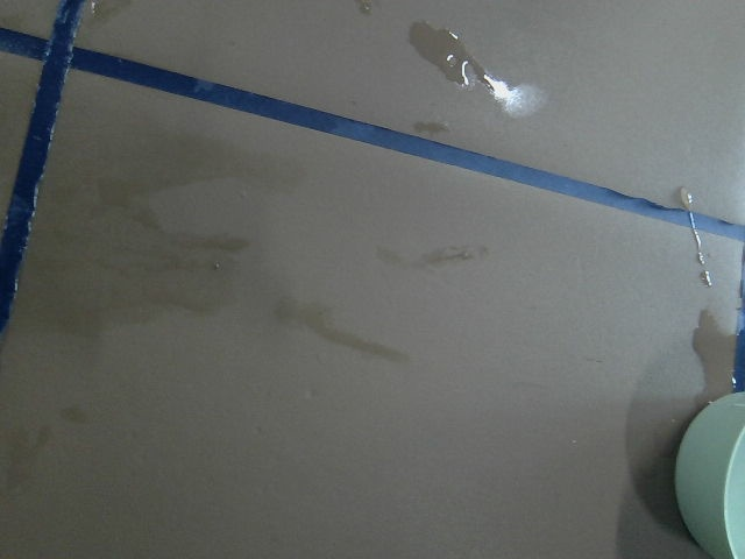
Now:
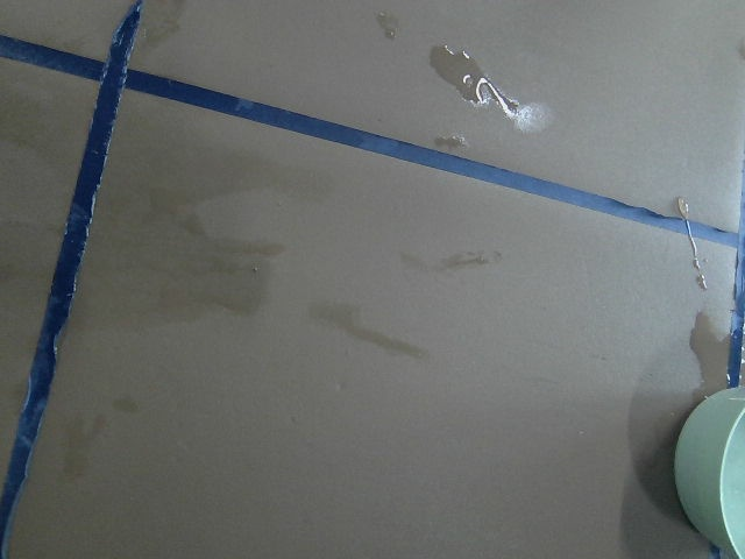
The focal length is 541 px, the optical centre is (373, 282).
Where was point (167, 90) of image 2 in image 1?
[118, 70]
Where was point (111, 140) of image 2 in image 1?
[55, 125]
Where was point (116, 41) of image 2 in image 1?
[61, 16]
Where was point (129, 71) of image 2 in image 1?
[75, 49]
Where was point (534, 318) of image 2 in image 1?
[524, 318]
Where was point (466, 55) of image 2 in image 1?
[449, 32]
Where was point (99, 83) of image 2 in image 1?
[42, 62]
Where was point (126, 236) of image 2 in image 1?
[72, 231]
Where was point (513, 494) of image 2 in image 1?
[500, 508]
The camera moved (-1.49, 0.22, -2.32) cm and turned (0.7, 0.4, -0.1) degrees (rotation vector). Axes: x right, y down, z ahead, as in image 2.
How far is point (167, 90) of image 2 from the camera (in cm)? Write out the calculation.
Same point in image 1: (118, 70)
Lens distortion: small
Without the rotation = (118, 70) rotated by (-0.7, -0.4, 0.1) degrees = (115, 76)
Shift in x = 115 - 167 = -52 px
Pixels from centre = 115 - 373 = -258 px
Depth = (focal length · move right - pixels from centre · move ahead) / shift = (541 · (-1.49) - (-258) · (-2.32)) / (-52) = (-806.09 - 598.56) / (-52) = -1404.65 / (-52) = 27.0 cm
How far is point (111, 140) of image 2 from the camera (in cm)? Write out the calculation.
Same point in image 1: (55, 125)
Lens distortion: small
Without the rotation = (55, 125) rotated by (-0.7, -0.4, 0.1) degrees = (51, 131)
Shift in x = 51 - 111 = -60 px
Pixels from centre = 51 - 373 = -322 px
Depth = (focal length · move right - pixels from centre · move ahead) / shift = (541 · (-1.49) - (-322) · (-2.32)) / (-60) = (-806.09 - 747.04) / (-60) = -1553.13 / (-60) = 25.9 cm
